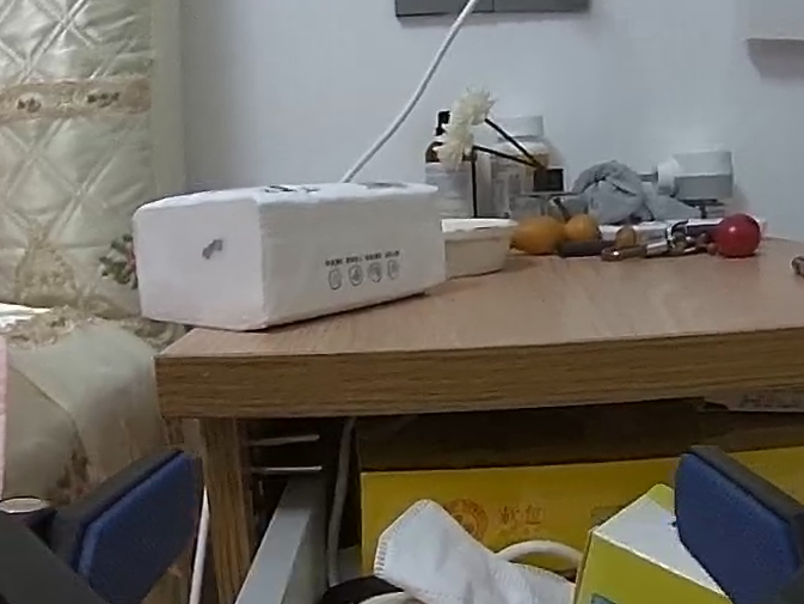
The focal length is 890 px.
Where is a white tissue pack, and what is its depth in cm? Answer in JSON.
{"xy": [290, 257], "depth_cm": 36.6}
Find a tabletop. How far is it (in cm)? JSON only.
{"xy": [613, 323], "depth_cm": 35.5}
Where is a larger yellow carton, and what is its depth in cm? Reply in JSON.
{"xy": [625, 473], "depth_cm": 35.6}
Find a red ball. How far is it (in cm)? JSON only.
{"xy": [738, 233], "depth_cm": 56.4}
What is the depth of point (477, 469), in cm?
34.6
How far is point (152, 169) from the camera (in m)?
0.648
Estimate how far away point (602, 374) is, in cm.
32.2
